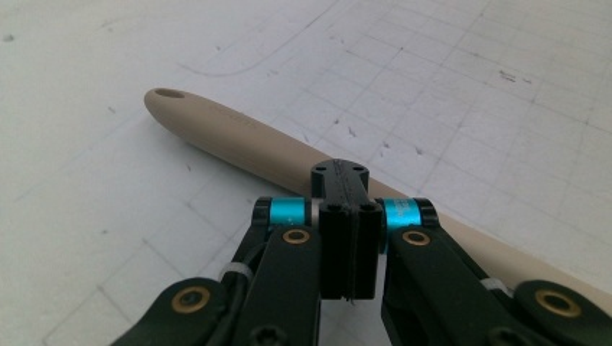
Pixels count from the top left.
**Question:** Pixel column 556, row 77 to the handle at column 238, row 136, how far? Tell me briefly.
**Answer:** approx 16.7 cm

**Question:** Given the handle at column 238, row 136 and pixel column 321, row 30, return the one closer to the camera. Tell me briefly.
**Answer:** The handle at column 238, row 136 is nearer.

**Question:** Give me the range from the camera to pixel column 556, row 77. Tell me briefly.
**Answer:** About 16.1 cm.

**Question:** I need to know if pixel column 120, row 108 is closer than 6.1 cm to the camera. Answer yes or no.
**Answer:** No

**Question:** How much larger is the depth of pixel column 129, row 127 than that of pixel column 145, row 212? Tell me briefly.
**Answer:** It's 2.5 cm farther away.

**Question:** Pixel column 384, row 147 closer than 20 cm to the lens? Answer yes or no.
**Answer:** Yes

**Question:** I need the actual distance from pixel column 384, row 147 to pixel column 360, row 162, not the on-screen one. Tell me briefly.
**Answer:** Somewhere around 1.4 cm.

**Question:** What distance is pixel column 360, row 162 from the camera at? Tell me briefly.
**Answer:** Looks like 13.3 cm.

